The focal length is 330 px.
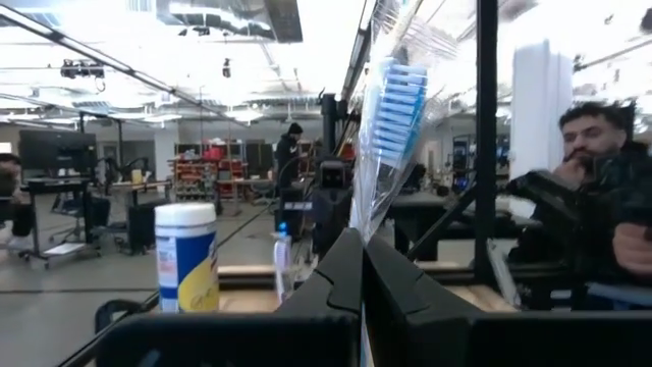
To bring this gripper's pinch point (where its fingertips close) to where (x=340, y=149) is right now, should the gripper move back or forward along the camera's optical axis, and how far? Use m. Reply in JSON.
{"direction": "forward", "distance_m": 0.487}

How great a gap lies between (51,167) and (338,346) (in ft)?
14.726

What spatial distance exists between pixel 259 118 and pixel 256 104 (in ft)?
0.611

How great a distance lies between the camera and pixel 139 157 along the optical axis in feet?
13.452

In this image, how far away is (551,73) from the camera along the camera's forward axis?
216.9 centimetres

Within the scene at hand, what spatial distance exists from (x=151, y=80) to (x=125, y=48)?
1.406 feet

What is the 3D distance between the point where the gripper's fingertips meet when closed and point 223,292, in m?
0.547

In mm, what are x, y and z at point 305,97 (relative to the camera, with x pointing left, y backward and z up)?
(311, -4274, 1158)

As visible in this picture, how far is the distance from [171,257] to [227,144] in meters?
3.823

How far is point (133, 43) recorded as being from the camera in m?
3.893

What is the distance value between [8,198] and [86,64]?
1780 mm

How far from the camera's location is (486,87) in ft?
2.244

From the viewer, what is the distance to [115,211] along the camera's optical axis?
3.797 metres

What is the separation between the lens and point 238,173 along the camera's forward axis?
4114 millimetres

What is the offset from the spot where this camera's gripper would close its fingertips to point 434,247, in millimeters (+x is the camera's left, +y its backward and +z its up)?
(-235, -658, -121)

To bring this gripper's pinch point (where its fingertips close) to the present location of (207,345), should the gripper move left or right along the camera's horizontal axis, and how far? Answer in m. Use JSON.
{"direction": "left", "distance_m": 0.023}

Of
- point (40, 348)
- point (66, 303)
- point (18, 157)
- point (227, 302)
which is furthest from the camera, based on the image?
point (18, 157)

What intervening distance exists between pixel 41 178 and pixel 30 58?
5.167ft

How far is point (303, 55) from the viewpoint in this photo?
4216mm

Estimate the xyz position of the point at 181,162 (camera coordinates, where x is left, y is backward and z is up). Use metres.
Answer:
(1.795, -4.008, 0.296)

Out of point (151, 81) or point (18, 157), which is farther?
point (151, 81)

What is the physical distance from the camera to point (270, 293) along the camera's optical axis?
58.6 cm

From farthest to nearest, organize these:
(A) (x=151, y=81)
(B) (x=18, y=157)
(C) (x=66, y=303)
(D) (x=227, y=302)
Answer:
(A) (x=151, y=81) > (B) (x=18, y=157) > (C) (x=66, y=303) > (D) (x=227, y=302)

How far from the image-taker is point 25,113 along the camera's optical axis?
3916 millimetres

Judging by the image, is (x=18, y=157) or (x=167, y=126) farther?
(x=167, y=126)

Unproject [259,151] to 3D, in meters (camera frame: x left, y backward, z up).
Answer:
(0.876, -4.143, 0.445)

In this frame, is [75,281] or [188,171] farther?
[188,171]
